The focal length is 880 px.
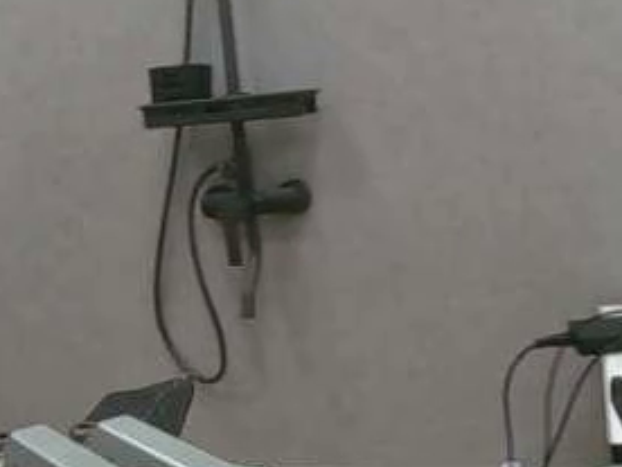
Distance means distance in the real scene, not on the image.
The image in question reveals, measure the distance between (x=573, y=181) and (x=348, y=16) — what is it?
0.46 m

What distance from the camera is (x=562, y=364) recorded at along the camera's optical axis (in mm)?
1476

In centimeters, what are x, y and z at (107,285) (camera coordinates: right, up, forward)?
(-38.3, -9.6, 170.2)

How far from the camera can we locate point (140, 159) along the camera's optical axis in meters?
1.63

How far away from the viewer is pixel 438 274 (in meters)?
1.52

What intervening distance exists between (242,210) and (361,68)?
1.021ft

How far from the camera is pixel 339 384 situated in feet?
5.29

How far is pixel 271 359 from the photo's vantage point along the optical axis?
64.54 inches

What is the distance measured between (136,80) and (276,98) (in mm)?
328

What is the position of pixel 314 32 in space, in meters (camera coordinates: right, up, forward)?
(0.007, 0.341, 1.487)

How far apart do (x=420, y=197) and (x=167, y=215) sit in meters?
0.47

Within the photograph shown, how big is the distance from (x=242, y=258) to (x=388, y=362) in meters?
0.33

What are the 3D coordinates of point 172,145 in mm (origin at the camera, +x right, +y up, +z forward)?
(-246, 159, 1592)

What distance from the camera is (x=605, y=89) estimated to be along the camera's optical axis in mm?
1373

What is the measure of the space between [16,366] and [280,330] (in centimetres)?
56.6

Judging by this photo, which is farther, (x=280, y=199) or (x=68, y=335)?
(x=68, y=335)

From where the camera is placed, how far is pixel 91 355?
68.74 inches

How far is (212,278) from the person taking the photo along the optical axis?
1.64 m

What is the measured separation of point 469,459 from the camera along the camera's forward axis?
61.80 inches
